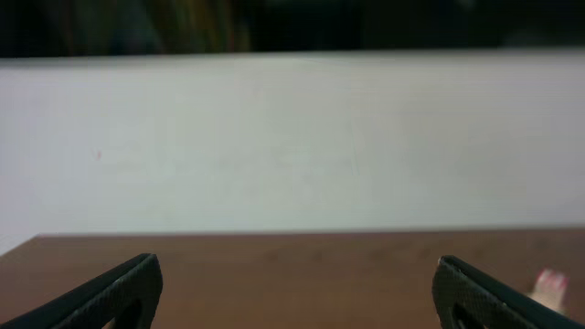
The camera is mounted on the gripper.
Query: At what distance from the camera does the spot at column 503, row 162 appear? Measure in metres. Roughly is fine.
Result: 0.65 m.
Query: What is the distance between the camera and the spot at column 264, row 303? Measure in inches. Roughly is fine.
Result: 17 in.
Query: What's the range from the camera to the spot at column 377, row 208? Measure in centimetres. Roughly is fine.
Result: 68 cm.
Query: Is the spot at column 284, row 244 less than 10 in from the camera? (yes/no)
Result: No.
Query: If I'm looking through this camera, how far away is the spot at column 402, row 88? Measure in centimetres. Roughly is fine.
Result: 63 cm.
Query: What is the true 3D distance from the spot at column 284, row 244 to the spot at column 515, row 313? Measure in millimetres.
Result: 552 mm.
